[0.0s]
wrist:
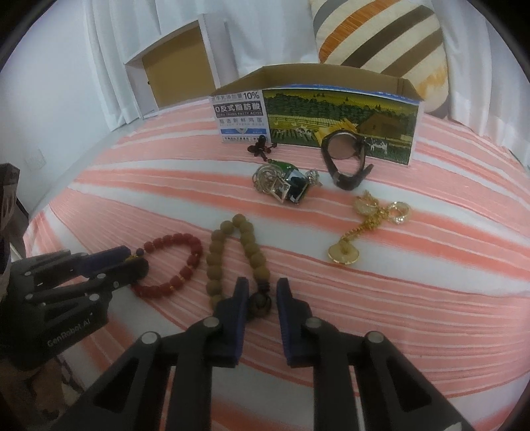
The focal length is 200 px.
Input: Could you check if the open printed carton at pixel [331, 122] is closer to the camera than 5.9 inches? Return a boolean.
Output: False
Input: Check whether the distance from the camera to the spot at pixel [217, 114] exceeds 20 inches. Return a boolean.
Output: False
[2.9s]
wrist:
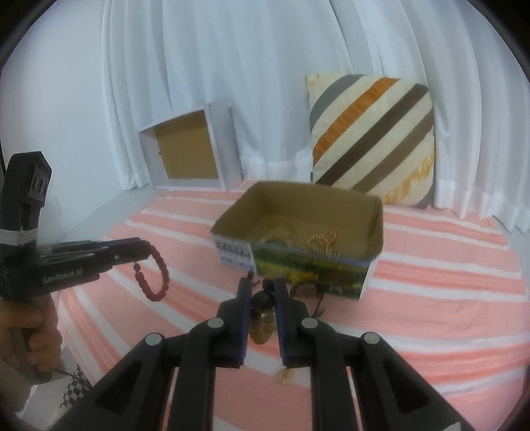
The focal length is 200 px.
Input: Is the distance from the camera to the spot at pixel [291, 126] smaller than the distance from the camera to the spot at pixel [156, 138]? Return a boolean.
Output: True
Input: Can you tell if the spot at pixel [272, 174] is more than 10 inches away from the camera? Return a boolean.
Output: True
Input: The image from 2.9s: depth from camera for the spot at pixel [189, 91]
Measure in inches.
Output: 25.2 inches
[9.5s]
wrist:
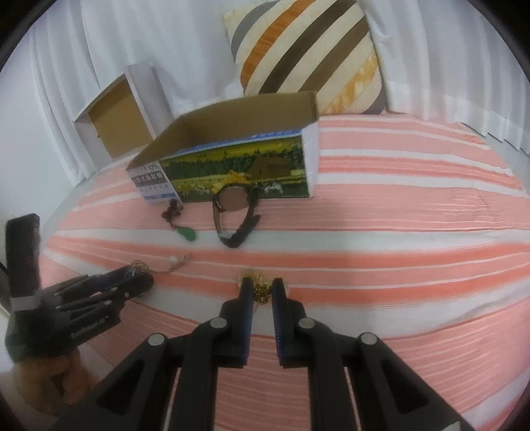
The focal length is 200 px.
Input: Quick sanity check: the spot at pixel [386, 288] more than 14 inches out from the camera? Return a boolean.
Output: False
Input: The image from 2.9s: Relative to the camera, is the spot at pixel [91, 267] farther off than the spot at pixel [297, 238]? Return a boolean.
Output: False
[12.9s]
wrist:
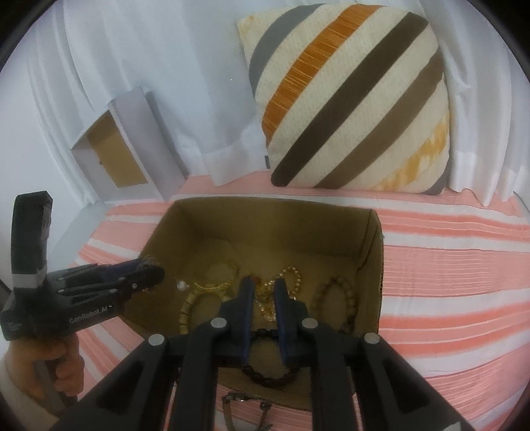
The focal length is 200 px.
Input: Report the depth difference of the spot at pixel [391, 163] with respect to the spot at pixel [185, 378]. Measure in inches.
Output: 9.4 inches
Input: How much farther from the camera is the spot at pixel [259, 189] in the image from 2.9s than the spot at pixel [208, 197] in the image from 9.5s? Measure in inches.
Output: 8.7 inches
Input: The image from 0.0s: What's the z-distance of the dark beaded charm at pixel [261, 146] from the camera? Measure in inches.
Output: 9.9 inches
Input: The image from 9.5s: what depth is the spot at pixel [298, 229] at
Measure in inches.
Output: 8.2 inches
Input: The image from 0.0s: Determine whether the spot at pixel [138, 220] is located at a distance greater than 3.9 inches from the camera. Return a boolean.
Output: True
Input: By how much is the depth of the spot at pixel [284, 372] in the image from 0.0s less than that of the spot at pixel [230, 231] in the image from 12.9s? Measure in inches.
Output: 8.7 inches
